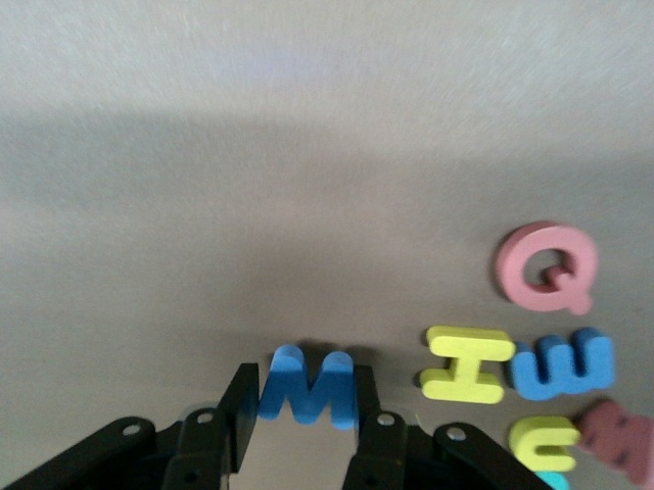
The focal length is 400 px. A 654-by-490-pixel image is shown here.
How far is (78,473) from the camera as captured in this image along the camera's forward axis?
3.58 inches

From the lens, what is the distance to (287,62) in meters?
0.129

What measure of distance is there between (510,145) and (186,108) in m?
0.111

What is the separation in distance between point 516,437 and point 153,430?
145mm

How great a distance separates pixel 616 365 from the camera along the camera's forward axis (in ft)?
0.521

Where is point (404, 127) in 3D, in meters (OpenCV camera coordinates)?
(0.025, -0.041, 0.134)

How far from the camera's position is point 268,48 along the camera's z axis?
12.8 cm

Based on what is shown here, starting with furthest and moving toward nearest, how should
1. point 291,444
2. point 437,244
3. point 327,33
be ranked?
point 291,444 > point 437,244 > point 327,33

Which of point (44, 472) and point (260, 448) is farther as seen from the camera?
point (260, 448)

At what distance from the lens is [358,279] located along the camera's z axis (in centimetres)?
15.2

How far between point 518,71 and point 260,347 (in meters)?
0.138

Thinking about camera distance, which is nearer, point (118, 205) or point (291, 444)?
point (118, 205)

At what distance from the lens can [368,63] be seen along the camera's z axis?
0.128m

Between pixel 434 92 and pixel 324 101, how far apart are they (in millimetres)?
36

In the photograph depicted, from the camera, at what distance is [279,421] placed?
6.93 inches

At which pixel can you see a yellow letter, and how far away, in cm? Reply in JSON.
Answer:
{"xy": [544, 442], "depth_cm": 16.5}

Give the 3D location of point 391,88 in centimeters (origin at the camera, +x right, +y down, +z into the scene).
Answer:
(2.0, -5.3, 13.0)

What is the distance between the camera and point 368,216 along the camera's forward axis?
0.144m
